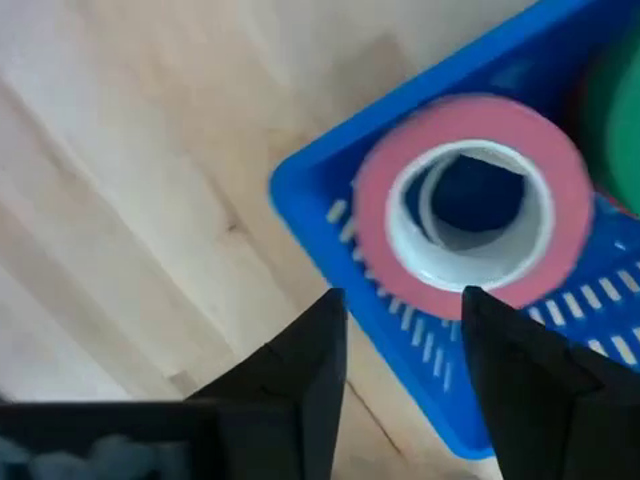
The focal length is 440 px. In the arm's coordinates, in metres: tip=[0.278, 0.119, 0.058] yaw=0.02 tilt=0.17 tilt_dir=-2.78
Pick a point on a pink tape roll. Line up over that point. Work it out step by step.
Pink tape roll: pixel (515, 260)
Going straight down, the gripper lands at: (419, 273)
Error right in the image: about 0.028 m
Error up in the image: about 0.002 m
Image right, in the arm's axes = (cos(yaw), sin(yaw)) = (cos(0.02), sin(0.02)) = (1.000, 0.020)
Image up, in the arm's axes = (-sin(yaw), cos(yaw)) = (-0.020, 1.000)
Move = error right * image right + error up * image up = 0.028 * (1.000, 0.020) + 0.002 * (-0.020, 1.000) = (0.028, 0.003) m
Target = tip + move = (0.278, 0.119) + (0.028, 0.003) = (0.306, 0.122) m
Length of the move = sqrt(0.028^2 + 0.003^2) = 0.028 m
Lined up to begin with (within 0.02 m)? 0.028 >= 0.02, so no
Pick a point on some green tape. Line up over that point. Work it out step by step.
Green tape: pixel (628, 78)
Going straight down, the gripper lands at: (419, 273)
Error right in the image: about 0.046 m
Error up in the image: about 0.055 m
Image right, in the arm's axes = (cos(yaw), sin(yaw)) = (cos(0.02), sin(0.02)) = (1.000, 0.020)
Image up, in the arm's axes = (-sin(yaw), cos(yaw)) = (-0.020, 1.000)
Move = error right * image right + error up * image up = 0.046 * (1.000, 0.020) + 0.055 * (-0.020, 1.000) = (0.045, 0.056) m
Target = tip + move = (0.278, 0.119) + (0.045, 0.056) = (0.323, 0.175) m
Length of the move = sqrt(0.045^2 + 0.056^2) = 0.072 m
Lined up to begin with (within 0.02 m)? 0.072 >= 0.02, so no
